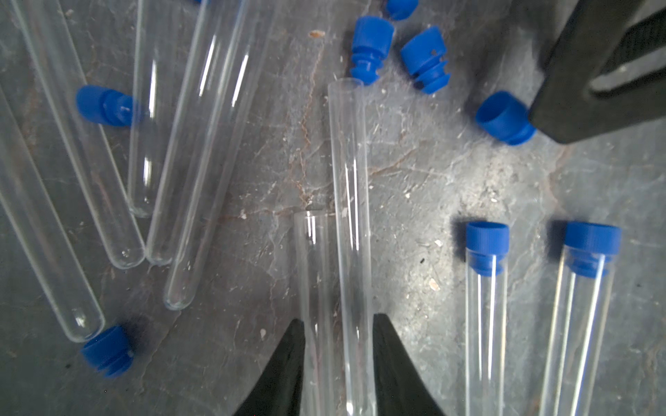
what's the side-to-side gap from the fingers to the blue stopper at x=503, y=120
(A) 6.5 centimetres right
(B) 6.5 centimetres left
(A)

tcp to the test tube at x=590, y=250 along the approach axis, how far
1.3 centimetres

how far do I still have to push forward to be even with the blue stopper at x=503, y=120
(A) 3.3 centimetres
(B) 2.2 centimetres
(A)

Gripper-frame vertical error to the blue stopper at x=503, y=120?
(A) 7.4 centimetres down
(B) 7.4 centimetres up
(B)

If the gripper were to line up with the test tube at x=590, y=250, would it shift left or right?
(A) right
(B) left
(A)

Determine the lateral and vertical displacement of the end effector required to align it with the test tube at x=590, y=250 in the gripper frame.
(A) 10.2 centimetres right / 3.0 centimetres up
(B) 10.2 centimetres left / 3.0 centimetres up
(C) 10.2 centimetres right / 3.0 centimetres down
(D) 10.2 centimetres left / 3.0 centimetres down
(A)

